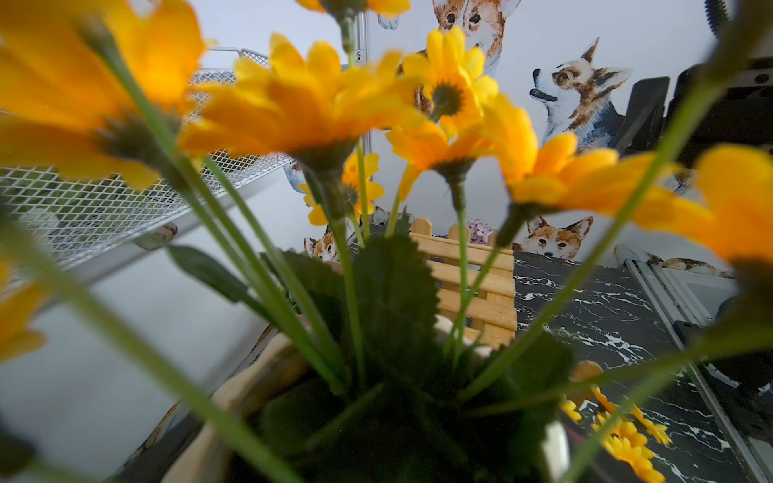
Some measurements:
how much distance between gripper fingers and the beige succulent pot at (264, 388)
No need to be exact.
roughly 4 cm
